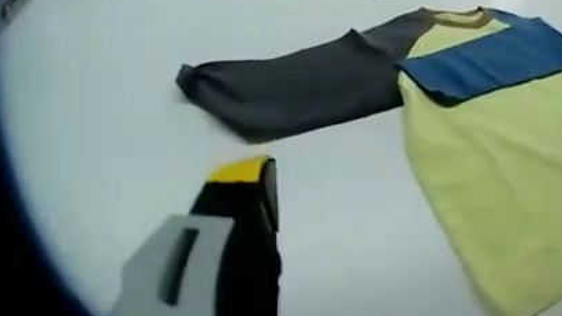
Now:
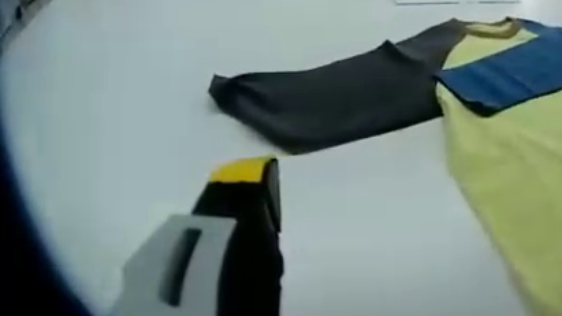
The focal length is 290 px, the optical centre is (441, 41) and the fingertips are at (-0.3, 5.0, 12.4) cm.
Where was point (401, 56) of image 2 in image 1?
[365, 45]
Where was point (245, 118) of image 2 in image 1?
[209, 107]
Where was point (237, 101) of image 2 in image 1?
[200, 90]
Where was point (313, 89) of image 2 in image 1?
[277, 78]
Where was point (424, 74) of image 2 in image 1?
[387, 63]
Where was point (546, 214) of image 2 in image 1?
[508, 209]
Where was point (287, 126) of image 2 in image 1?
[251, 116]
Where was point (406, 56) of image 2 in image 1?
[370, 45]
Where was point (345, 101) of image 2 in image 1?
[307, 90]
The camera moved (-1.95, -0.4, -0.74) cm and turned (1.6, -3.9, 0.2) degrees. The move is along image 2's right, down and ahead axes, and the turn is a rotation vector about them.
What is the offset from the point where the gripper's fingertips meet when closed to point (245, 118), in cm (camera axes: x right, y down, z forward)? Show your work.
In image 1: (209, 107)
Lens distortion: too large to triangulate
Depth by eye ≈ 23.8 cm
Right of the camera ≈ -20.0 cm
Down from the camera ≈ 7.8 cm
From the fingertips = (right, down, depth) − fingertips = (-20.0, 7.8, 23.8) − (-0.3, 5.0, 12.4) = (-19.7, 2.8, 11.4) cm
Would the fingertips close on that exact spot? no
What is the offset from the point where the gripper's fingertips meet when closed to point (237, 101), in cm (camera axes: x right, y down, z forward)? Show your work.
In image 1: (200, 90)
Lens distortion: too large to triangulate
Depth by eye ≈ 24.3 cm
Right of the camera ≈ -21.4 cm
Down from the camera ≈ 6.3 cm
From the fingertips = (right, down, depth) − fingertips = (-21.4, 6.3, 24.3) − (-0.3, 5.0, 12.4) = (-21.1, 1.3, 11.9) cm
Would the fingertips close on that exact spot? no
